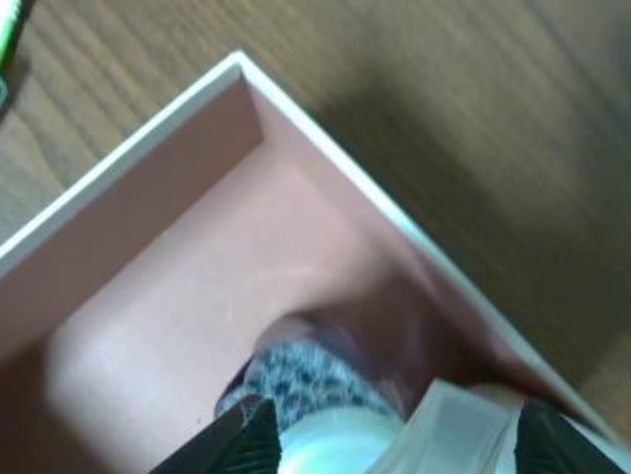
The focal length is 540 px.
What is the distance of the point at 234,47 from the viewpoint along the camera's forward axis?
0.839ft

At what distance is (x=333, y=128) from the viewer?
25.3 cm

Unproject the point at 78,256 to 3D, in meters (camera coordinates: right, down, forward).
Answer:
(-0.079, 0.007, 0.193)

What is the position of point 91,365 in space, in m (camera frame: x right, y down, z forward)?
(-0.093, 0.054, 0.240)

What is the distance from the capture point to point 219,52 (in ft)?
0.838

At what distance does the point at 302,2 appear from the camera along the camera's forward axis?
0.846ft

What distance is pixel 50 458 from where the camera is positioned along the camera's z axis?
0.237 metres

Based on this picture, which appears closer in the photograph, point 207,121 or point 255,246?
point 207,121

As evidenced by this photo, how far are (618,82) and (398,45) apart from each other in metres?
0.115

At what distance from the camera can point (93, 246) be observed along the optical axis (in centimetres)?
19.5

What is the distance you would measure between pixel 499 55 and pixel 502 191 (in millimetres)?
68

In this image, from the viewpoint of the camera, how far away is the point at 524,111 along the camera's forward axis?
254 mm

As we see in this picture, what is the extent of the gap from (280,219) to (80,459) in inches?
5.12

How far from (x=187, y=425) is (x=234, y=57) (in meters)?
0.156

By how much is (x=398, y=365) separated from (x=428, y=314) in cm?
2.7

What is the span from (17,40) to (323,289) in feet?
0.567

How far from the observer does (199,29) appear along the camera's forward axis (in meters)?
0.256

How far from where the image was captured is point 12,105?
0.253 meters

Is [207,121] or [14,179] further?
[14,179]

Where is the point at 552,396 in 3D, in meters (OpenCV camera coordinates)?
(0.079, 0.053, 0.169)
